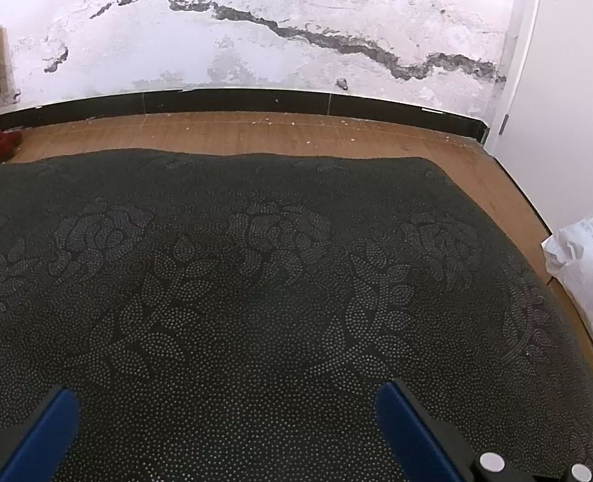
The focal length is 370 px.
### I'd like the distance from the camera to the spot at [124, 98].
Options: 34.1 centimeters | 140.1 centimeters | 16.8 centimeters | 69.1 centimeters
140.1 centimeters

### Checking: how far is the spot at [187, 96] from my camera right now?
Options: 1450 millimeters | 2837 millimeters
1450 millimeters

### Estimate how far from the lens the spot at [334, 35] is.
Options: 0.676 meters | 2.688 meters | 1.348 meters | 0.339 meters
1.348 meters

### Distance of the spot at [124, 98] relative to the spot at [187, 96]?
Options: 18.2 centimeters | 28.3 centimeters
28.3 centimeters

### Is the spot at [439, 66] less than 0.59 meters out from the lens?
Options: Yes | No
No

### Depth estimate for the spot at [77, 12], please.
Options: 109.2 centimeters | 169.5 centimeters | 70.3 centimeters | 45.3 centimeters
109.2 centimeters

